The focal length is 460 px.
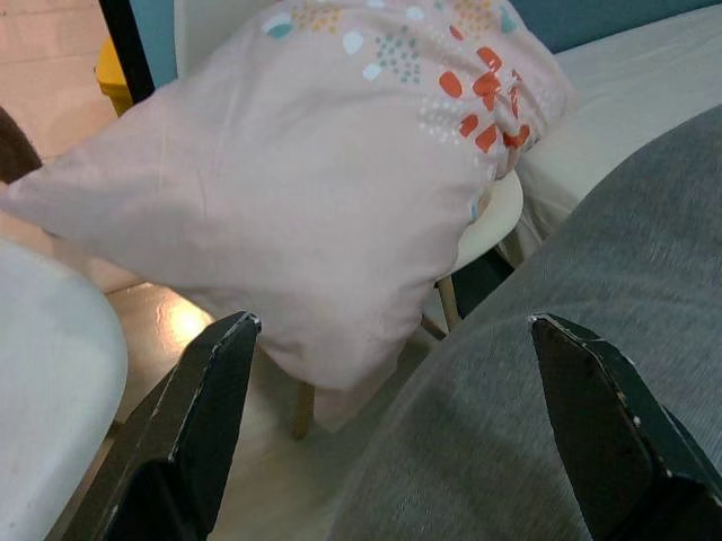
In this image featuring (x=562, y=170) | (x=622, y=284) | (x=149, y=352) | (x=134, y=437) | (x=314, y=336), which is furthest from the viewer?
(x=149, y=352)

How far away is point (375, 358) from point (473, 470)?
0.853 ft

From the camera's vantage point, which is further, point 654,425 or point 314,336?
point 314,336

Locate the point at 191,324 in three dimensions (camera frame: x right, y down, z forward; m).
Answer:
(-0.350, 0.116, 0.929)

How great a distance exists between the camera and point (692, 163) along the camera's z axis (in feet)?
0.659

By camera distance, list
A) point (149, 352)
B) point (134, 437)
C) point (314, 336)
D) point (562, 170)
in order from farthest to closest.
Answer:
1. point (149, 352)
2. point (562, 170)
3. point (314, 336)
4. point (134, 437)

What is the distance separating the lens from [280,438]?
83.9 cm

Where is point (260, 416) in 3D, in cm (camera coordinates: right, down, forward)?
(-19.6, 27.9, 85.8)

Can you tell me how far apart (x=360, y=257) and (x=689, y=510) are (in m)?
0.328

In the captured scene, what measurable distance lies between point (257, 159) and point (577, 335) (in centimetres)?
34.5

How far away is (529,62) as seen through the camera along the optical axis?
56.2 centimetres

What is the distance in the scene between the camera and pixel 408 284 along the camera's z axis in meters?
0.407

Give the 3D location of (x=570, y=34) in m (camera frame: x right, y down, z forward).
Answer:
(0.387, -0.439, 0.873)

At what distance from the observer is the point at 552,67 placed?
1.966 ft

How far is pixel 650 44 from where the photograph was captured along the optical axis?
0.907 metres

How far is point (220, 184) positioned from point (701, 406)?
0.355 meters

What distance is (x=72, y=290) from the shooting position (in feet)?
1.544

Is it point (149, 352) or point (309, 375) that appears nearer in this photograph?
point (309, 375)

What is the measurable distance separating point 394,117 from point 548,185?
299mm

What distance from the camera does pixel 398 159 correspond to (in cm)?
42.4

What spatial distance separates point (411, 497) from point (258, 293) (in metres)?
0.267

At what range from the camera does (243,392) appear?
101 millimetres

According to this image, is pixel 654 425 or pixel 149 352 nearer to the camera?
pixel 654 425
